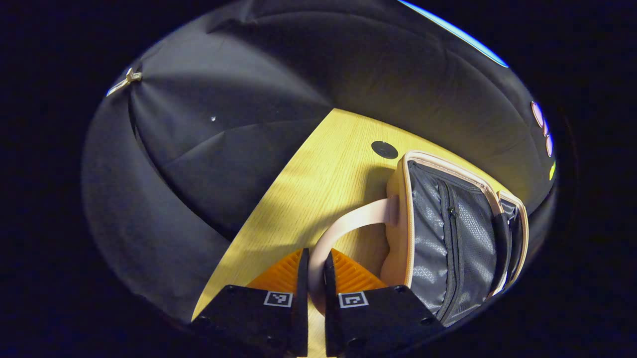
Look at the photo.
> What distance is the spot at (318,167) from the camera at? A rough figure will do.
about 0.24 m
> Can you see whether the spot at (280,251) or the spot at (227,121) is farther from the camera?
the spot at (227,121)
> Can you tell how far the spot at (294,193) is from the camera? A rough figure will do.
about 0.21 m
